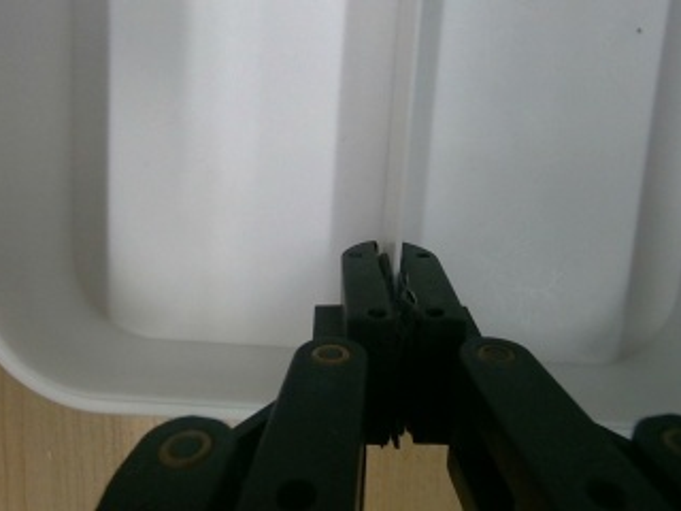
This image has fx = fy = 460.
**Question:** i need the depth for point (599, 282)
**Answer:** 12.4cm or so.

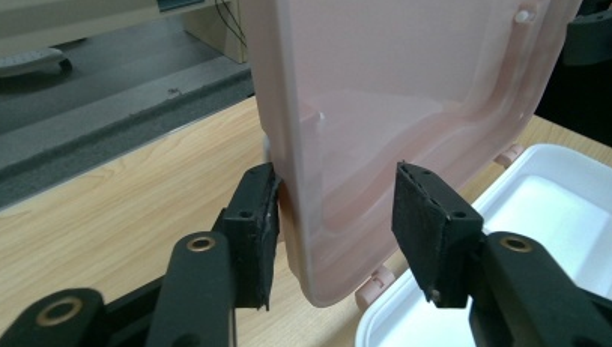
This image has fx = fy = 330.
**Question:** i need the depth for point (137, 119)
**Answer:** 134.0cm or so.

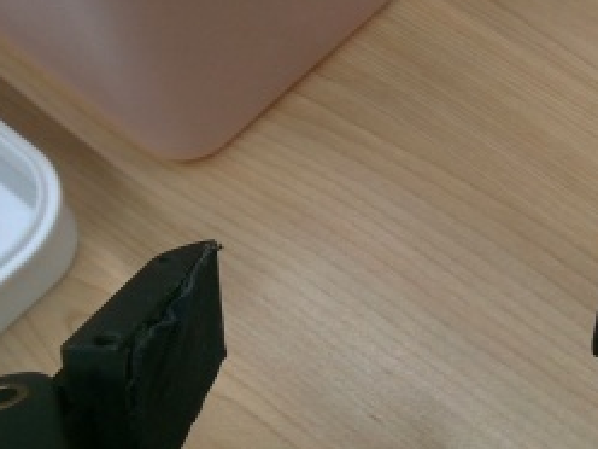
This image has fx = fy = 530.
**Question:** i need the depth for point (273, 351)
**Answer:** 16.7cm or so.

